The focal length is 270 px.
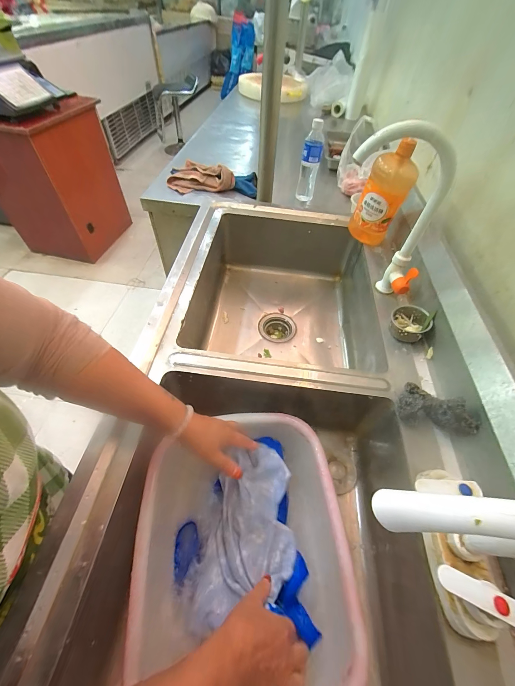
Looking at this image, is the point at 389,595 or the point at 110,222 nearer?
the point at 389,595

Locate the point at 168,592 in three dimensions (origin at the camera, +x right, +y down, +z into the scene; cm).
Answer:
(-14.1, 39.8, 43.2)

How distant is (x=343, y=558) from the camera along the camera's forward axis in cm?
39.8

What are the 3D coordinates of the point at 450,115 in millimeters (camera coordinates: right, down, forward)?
(622, -732, 874)

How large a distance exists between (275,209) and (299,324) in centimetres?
35.2

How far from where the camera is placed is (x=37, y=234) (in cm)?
162.6

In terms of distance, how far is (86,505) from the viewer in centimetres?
35.4

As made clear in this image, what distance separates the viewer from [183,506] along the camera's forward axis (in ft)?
1.657

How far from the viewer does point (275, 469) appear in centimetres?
49.7

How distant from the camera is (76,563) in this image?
31.9 centimetres

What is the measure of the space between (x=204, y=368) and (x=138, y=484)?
35.2cm

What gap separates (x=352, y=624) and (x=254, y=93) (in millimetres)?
2428

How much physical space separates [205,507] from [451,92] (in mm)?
1326

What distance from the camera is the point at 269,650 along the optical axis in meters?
0.317

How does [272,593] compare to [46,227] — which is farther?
[46,227]

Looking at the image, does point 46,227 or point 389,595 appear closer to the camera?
point 389,595

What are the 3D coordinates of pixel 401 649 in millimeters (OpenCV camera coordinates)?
(214, 454, 402)

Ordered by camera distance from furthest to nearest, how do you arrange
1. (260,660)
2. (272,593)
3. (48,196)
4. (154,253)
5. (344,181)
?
(154,253) → (48,196) → (344,181) → (272,593) → (260,660)

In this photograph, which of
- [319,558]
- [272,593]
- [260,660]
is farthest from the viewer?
[319,558]

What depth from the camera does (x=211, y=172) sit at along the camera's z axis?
3.171ft

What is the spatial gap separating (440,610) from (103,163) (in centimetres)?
233.8

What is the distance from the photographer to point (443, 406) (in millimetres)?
424

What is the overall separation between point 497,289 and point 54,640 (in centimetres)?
82.9
